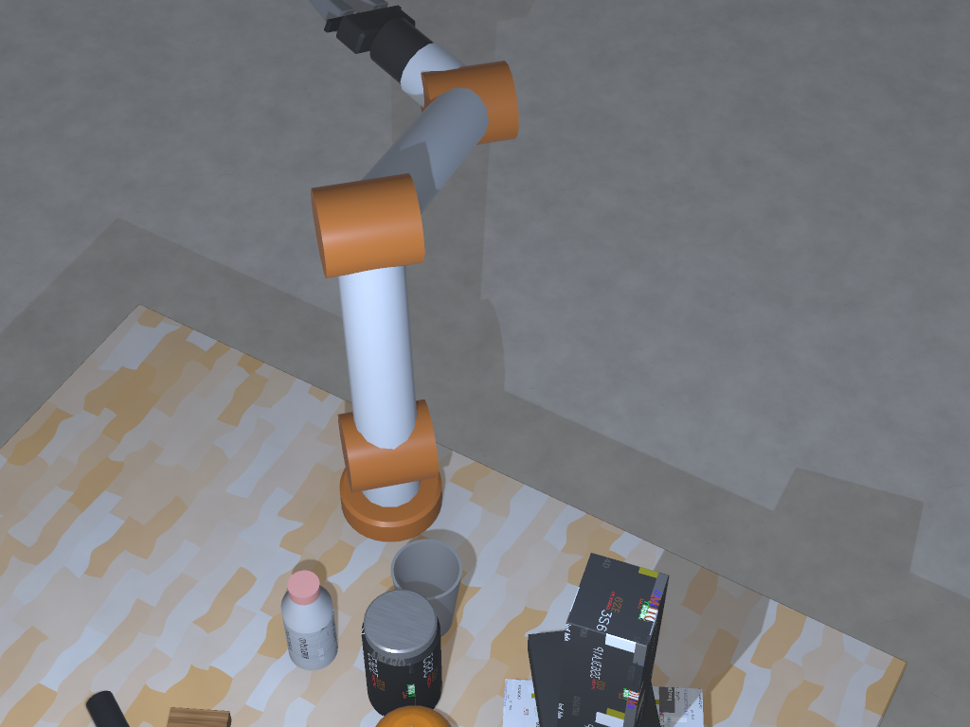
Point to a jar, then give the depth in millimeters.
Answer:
(402,651), 1431 millimeters

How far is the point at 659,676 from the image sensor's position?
1.565 metres

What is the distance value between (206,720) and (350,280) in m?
0.441

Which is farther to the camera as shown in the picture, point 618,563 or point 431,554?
point 431,554

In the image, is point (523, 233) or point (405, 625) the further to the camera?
point (523, 233)

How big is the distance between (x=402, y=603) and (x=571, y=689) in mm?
189

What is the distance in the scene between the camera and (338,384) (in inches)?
102.60

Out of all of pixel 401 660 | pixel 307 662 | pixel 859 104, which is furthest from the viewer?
pixel 859 104

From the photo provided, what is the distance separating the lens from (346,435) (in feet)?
5.175

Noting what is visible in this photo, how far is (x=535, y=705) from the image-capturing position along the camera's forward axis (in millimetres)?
1512

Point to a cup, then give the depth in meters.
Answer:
(430, 576), 1.590 meters

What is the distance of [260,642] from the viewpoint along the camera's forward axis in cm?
158.7

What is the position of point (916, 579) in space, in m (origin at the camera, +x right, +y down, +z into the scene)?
(0.639, 0.321, 2.374)

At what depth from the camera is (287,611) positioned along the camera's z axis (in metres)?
1.504

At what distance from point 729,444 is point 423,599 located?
1160 millimetres

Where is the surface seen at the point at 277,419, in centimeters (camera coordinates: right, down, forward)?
(-22.9, 6.2, 176.5)

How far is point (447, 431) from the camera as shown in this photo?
8.355ft

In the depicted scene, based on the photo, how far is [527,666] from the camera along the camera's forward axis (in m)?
1.571

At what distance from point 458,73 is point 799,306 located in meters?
1.239
